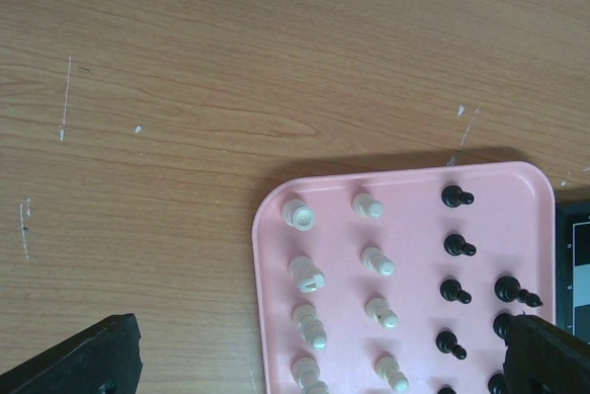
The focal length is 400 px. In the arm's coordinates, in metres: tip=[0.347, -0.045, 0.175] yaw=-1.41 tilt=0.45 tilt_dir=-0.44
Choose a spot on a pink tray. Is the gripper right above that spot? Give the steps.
Pink tray: pixel (509, 219)
Spot straight below the gripper: (258, 236)
Offset right in the picture ≈ 0.185 m
Offset up in the picture ≈ 0.004 m
Picture right, in the arm's axes = (cos(yaw), sin(yaw)) = (cos(-1.41), sin(-1.41)) = (0.160, -0.987)
Picture up, in the arm's axes = (-sin(yaw), cos(yaw)) = (0.987, 0.160)
Move = offset right * picture right + offset up * picture up = 0.185 * (0.160, -0.987) + 0.004 * (0.987, 0.160) = (0.034, -0.182) m
Goal = tip + move = (0.347, -0.045) + (0.034, -0.182) = (0.381, -0.227) m
Distance to move = sqrt(0.034^2 + (-0.182)^2) = 0.185 m
Lined up (within 0.02 m)? 0.185 >= 0.02, so no
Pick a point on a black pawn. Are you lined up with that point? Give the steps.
Black pawn: pixel (452, 291)
Spot straight below the gripper: (258, 236)
Offset right in the picture ≈ 0.136 m
Offset up in the picture ≈ -0.045 m
Picture right, in the arm's axes = (cos(yaw), sin(yaw)) = (cos(-1.41), sin(-1.41)) = (0.160, -0.987)
Picture up, in the arm's axes = (-sin(yaw), cos(yaw)) = (0.987, 0.160)
Move = offset right * picture right + offset up * picture up = 0.136 * (0.160, -0.987) + (-0.045) * (0.987, 0.160) = (-0.023, -0.141) m
Goal = tip + move = (0.347, -0.045) + (-0.023, -0.141) = (0.324, -0.186) m
Distance to move = sqrt((-0.023)^2 + (-0.141)^2) = 0.143 m
Lined up (within 0.02 m)? 0.143 >= 0.02, so no
